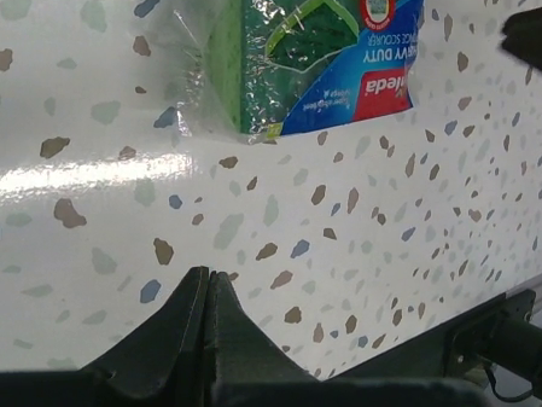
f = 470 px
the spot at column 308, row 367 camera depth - 40.1 centimetres
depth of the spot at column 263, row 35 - 20.1 centimetres
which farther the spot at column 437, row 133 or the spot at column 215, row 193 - The spot at column 437, row 133
